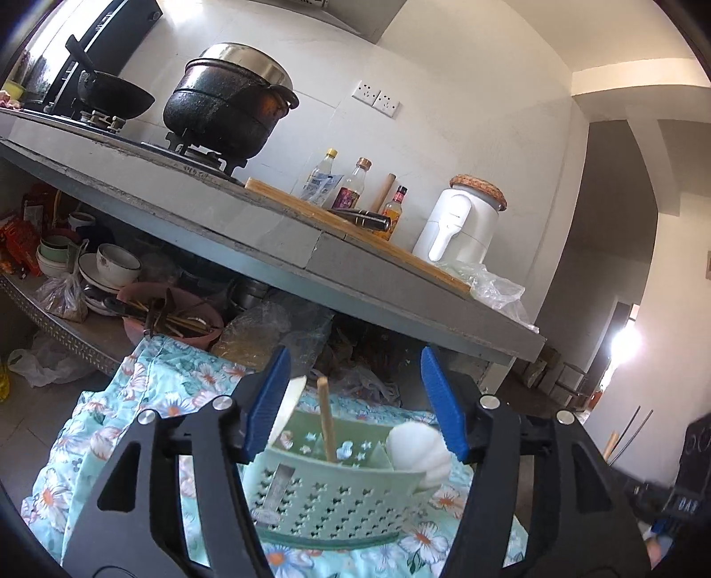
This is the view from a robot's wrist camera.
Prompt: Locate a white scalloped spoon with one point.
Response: (417,450)

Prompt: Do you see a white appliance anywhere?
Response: Yep

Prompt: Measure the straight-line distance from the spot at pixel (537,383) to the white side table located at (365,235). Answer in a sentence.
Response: I can't find the white side table in this picture.

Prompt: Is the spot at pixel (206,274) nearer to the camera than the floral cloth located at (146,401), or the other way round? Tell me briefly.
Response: The floral cloth located at (146,401).

